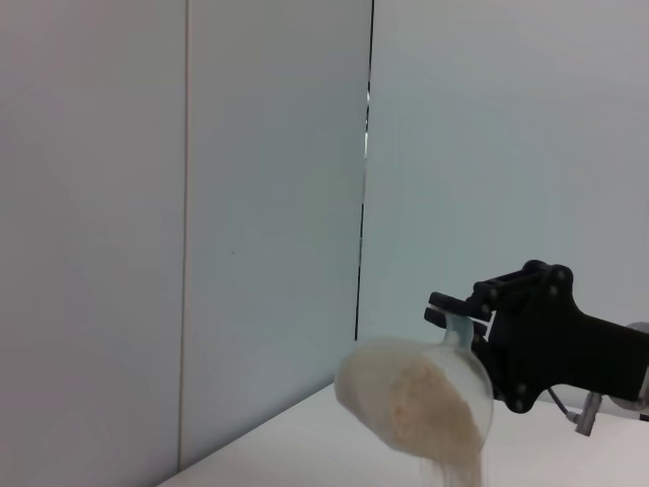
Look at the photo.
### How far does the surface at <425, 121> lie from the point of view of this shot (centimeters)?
89.0 cm

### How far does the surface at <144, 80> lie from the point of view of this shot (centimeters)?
53.6 cm

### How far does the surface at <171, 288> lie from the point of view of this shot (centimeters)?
59.2 cm

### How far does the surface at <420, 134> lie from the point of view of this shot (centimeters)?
89.6 cm

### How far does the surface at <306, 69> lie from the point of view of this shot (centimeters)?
76.4 cm

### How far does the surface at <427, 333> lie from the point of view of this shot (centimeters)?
92.3 cm

